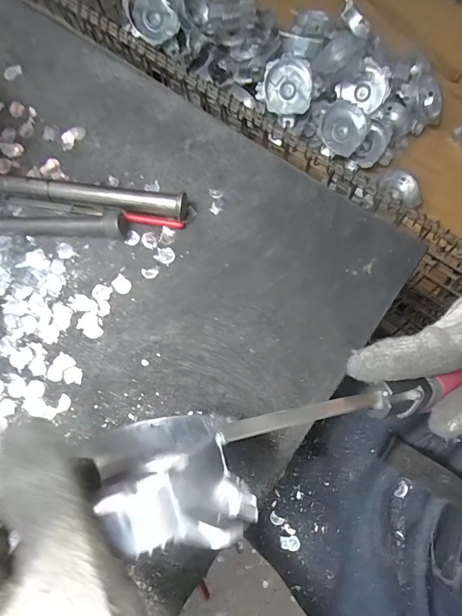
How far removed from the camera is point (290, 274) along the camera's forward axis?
0.358 m

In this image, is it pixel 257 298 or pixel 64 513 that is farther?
pixel 257 298

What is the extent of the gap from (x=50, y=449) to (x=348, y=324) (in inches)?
10.25

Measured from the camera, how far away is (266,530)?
363mm

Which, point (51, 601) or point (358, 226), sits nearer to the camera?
point (51, 601)

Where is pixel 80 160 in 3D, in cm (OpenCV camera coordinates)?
(-15.0, -14.5, 41.6)

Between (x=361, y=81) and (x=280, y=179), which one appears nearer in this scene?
(x=280, y=179)

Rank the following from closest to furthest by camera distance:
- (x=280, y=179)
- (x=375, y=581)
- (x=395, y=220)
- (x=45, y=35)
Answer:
1. (x=375, y=581)
2. (x=280, y=179)
3. (x=45, y=35)
4. (x=395, y=220)

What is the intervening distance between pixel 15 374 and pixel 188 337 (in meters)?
0.157

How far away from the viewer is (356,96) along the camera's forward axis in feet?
3.567

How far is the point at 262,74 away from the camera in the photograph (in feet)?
3.512

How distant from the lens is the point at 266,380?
13.01 inches

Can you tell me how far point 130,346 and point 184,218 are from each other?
5.28 inches

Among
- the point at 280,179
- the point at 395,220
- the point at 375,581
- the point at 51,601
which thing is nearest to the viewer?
the point at 51,601

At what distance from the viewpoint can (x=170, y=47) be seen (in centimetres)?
112.0

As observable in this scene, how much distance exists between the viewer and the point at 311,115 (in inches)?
44.13

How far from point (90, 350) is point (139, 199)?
14.5 centimetres

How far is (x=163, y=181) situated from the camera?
15.74 inches

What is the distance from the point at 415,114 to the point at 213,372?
1.050 m

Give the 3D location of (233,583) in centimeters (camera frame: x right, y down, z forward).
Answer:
(0.6, 75.8, 97.0)

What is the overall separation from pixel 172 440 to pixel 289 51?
44.50 inches

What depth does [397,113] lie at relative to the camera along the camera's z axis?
110.8 centimetres

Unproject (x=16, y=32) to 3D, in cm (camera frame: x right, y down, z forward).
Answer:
(-22.9, -29.3, 46.5)
